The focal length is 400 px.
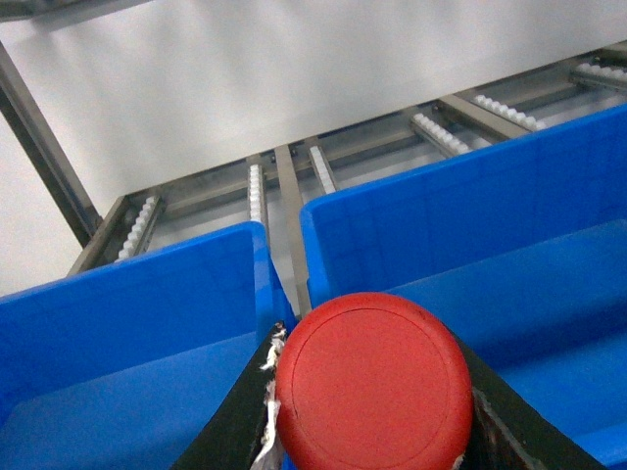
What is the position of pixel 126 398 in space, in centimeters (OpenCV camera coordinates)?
(-24.4, 19.2, 49.7)

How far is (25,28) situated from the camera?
0.895 meters

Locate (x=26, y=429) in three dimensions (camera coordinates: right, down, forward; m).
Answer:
(-0.370, 0.231, 0.501)

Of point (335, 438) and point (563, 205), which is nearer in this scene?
point (335, 438)

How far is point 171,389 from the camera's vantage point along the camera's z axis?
0.489 metres

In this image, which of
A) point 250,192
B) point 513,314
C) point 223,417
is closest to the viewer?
point 223,417

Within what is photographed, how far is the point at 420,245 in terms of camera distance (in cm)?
49.1

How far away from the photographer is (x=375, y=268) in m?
0.499

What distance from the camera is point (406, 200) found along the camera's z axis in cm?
45.3

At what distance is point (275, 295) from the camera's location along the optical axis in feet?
1.173

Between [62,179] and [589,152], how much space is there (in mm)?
971

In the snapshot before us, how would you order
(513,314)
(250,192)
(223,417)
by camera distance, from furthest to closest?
(250,192) > (513,314) > (223,417)

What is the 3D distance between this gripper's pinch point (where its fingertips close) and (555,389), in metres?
0.373

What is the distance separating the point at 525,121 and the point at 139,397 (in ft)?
2.992

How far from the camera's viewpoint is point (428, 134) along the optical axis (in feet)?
3.223

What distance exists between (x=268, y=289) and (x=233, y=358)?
0.190 m

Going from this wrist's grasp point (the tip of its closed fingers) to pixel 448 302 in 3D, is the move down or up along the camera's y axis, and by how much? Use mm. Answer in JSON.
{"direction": "down", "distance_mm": 47}

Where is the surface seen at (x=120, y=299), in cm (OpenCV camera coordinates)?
(-23.8, 6.3, 46.8)

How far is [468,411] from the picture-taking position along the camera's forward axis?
7.0 centimetres

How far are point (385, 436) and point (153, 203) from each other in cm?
107.0

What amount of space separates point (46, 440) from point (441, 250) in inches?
21.14

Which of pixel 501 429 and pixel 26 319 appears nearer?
pixel 501 429

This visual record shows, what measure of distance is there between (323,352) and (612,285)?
502 mm

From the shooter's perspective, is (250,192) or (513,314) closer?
(513,314)

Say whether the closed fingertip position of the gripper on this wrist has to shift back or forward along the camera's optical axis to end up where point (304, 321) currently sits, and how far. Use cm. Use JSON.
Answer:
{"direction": "back", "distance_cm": 2.0}

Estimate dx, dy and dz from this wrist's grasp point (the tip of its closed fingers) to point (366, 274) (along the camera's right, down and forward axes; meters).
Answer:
(0.048, 0.014, 0.401)

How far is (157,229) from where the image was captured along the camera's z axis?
43.08 inches
